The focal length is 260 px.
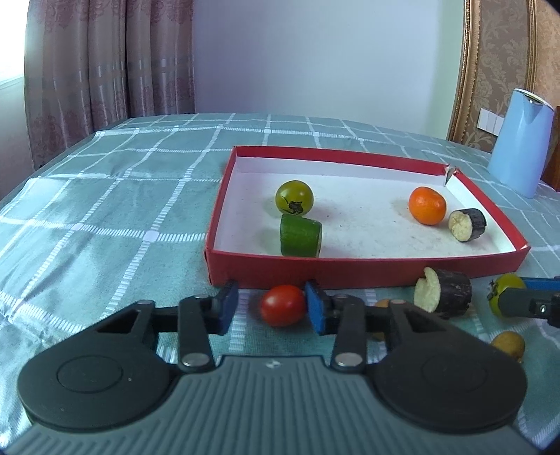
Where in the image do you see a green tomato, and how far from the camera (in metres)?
(294, 198), 0.228 metres

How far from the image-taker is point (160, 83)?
3.248 ft

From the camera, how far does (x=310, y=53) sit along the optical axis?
0.947 m

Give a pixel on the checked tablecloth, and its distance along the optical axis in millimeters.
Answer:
(105, 210), 238 millimeters

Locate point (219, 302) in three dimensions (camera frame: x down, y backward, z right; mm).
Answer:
(34, -105, -23)

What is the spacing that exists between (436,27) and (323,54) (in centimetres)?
53.6

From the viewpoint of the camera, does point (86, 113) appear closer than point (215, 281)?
No

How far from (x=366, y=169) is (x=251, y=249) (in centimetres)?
20.2

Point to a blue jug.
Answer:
(520, 140)

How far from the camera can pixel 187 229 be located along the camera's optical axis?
0.730ft

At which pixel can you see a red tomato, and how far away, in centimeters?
(282, 305), 13.5 centimeters

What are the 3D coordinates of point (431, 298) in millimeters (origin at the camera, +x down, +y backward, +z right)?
(51, -147, 107)

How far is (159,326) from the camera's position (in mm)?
85

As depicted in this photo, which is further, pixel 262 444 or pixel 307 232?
pixel 307 232

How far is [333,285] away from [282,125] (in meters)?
0.433

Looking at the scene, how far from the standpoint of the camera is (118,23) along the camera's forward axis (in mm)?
587

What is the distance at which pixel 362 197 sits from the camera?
28.6cm

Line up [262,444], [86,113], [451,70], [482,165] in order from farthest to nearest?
[451,70] → [86,113] → [482,165] → [262,444]

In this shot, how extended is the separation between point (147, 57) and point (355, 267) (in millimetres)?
1056

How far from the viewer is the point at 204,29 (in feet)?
3.193

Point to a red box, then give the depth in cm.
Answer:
(403, 271), 16.4 cm

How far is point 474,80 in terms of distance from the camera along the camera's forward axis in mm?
689
